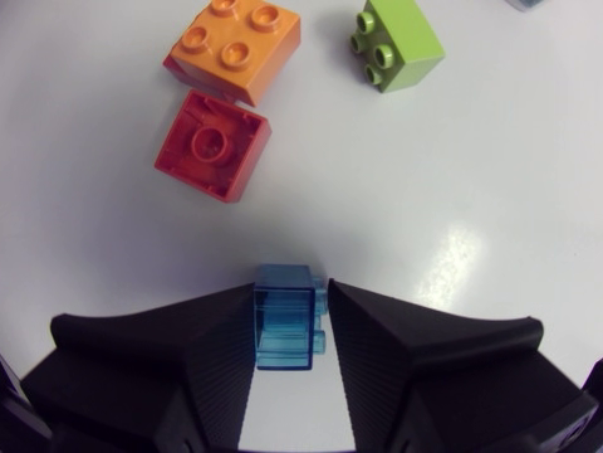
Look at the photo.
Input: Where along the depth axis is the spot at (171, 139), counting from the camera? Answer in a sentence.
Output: The spot at (171, 139) is at a depth of 9 centimetres.
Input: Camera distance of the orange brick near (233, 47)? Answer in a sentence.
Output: The depth of the orange brick near (233, 47) is 7 centimetres.
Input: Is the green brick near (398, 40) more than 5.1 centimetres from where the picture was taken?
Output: Yes.
